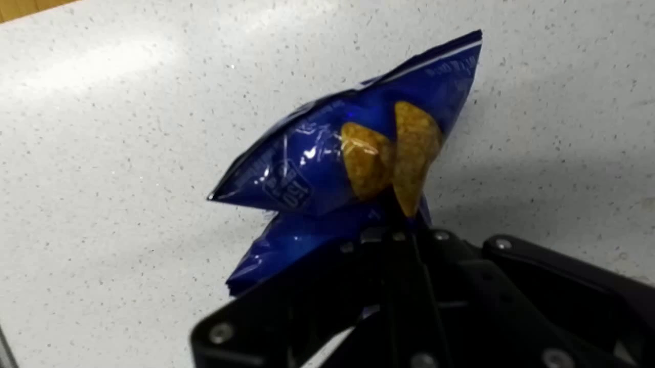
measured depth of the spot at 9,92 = 28 cm.
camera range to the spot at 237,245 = 30 cm.
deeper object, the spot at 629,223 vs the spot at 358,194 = The spot at 629,223.
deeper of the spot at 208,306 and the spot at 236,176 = The spot at 208,306.
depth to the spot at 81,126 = 29 cm.
